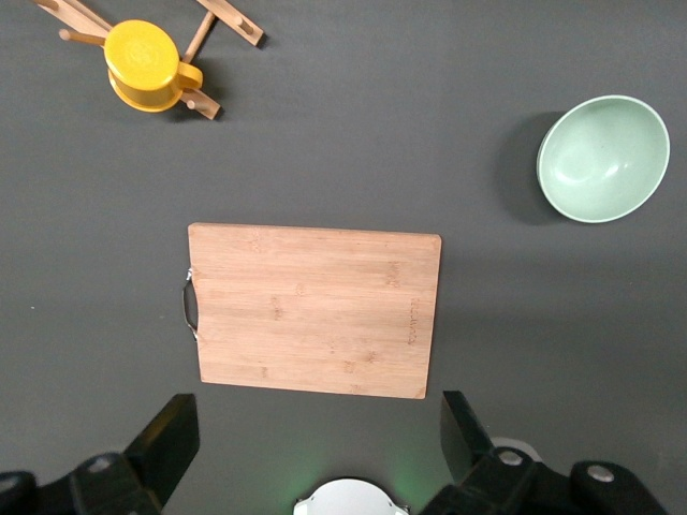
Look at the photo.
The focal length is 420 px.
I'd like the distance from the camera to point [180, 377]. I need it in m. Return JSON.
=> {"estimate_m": 0.628}
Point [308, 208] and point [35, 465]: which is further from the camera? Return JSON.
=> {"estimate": "point [35, 465]"}
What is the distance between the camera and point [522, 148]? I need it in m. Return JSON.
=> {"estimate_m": 0.500}
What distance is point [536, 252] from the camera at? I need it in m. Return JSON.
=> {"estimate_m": 0.534}
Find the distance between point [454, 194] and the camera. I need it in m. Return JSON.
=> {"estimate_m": 0.522}
